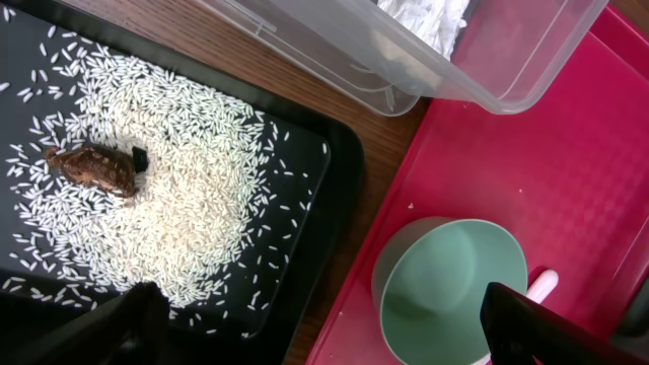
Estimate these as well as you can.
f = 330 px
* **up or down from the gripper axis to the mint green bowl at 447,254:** down
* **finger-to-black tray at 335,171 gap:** 0.145 m
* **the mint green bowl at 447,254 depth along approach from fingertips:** 0.151 m
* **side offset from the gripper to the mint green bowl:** 0.104 m to the right
